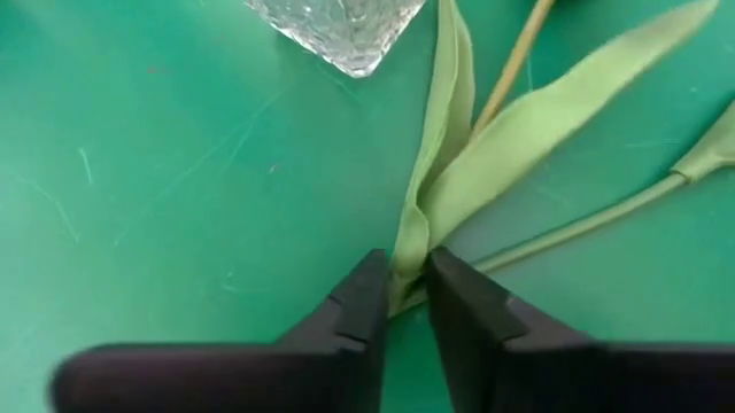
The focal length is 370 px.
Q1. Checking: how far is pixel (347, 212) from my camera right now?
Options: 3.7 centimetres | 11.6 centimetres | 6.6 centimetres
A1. 11.6 centimetres

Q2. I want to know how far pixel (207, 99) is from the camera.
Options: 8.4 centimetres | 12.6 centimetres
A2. 12.6 centimetres

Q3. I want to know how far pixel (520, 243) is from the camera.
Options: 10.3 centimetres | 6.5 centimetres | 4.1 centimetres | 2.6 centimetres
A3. 10.3 centimetres

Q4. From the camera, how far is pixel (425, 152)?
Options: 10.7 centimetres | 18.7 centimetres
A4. 10.7 centimetres

